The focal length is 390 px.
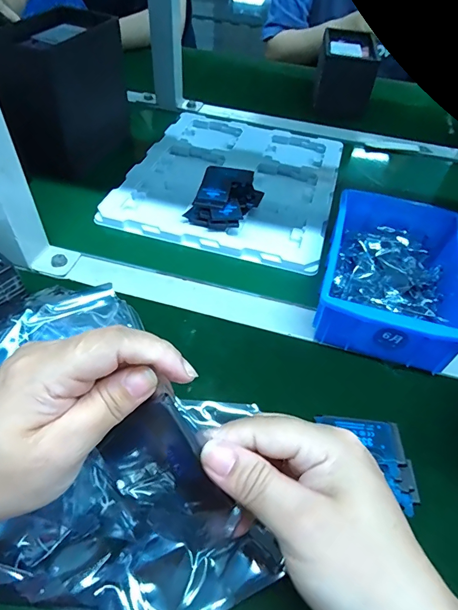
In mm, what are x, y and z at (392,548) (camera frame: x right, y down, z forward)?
(61, 91, 147)

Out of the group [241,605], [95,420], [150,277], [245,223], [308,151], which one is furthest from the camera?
[308,151]

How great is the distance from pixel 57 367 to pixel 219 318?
244 mm

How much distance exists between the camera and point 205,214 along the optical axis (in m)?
0.47

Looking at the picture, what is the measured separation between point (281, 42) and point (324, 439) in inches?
44.99

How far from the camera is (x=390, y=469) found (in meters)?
0.26

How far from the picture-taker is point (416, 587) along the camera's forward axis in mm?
144

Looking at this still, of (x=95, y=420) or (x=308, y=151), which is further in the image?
(x=308, y=151)

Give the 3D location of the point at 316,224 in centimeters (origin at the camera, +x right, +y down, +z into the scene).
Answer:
(11.0, -10.2, 50.0)

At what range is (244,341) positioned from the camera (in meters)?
0.39

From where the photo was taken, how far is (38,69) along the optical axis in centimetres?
49.8

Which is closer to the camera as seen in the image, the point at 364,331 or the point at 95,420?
the point at 95,420

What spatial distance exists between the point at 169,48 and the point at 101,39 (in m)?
0.18

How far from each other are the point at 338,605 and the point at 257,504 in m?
0.04

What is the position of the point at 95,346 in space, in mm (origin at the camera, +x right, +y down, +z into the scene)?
(-56, 17, 164)

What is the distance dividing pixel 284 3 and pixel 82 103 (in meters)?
0.74

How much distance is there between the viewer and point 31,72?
500 mm

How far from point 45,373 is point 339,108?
0.78 meters

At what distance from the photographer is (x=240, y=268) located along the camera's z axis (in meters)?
0.50

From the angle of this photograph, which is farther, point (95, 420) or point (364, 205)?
point (364, 205)

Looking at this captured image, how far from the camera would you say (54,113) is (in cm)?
52.5

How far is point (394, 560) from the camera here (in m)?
0.14

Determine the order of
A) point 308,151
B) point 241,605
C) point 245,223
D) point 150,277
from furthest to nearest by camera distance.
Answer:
1. point 308,151
2. point 245,223
3. point 150,277
4. point 241,605
